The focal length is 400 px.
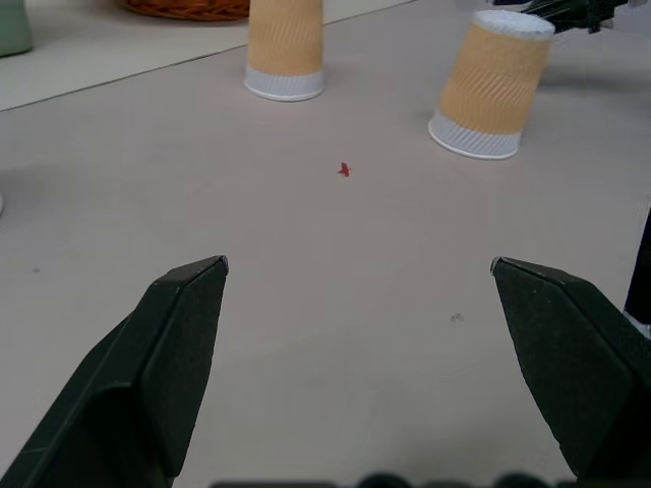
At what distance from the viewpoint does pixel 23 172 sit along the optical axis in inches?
8.86

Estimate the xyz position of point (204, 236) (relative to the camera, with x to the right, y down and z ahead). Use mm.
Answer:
(-59, -5, 201)

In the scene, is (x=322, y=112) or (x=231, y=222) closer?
(x=231, y=222)

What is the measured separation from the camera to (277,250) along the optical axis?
19.8cm

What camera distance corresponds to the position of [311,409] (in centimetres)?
14.0

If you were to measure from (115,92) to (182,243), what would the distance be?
0.183 metres

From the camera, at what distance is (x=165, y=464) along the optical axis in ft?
0.218

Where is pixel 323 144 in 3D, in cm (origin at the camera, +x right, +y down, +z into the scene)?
(-0.1, -6.8, 27.5)

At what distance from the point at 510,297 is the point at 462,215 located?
0.144 m

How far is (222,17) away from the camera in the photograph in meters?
0.438

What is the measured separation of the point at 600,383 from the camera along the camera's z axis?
0.065 meters

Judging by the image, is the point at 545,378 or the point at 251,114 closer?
the point at 545,378

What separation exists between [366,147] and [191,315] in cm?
22.3

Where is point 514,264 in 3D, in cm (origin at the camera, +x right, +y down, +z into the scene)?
(4.4, 0.4, 9.4)

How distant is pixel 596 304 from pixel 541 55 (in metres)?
0.249

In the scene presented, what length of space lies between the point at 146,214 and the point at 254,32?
18.3cm

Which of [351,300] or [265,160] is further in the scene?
[265,160]

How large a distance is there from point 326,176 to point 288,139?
0.156 feet

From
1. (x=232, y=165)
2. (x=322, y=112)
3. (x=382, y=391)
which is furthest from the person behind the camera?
(x=322, y=112)

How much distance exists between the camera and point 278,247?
20.0 centimetres

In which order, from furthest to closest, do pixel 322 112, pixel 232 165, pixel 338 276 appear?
pixel 322 112
pixel 232 165
pixel 338 276

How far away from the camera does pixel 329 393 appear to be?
0.145 meters

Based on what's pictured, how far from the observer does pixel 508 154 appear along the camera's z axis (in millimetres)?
286
